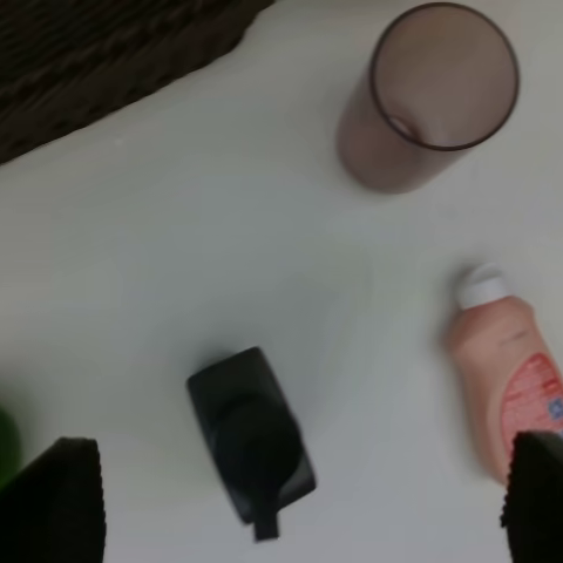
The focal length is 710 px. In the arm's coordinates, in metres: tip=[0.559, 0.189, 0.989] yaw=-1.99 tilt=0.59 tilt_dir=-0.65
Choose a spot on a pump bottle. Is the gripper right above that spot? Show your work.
Pump bottle: pixel (251, 440)
Going straight down, the gripper lands at: (240, 435)
Gap right in the image ≈ 0.004 m
Gap up in the image ≈ -0.002 m
Image right, in the arm's axes = (cos(yaw), sin(yaw)) = (cos(-1.99), sin(-1.99)) = (-0.407, -0.913)
Image up, in the arm's axes = (-sin(yaw), cos(yaw)) = (0.913, -0.407)
Move = gap right × image right + gap up × image up = 0.004 × (-0.407, -0.913) + (-0.002) × (0.913, -0.407) = (-0.003, -0.003) m
Target = tip + move = (0.559, 0.189) + (-0.003, -0.003) = (0.556, 0.186) m
Distance to move = √((-0.003)² + (-0.003)²) = 0.004 m
Lined up (within 0.02 m)? 0.004 < 0.02, so yes
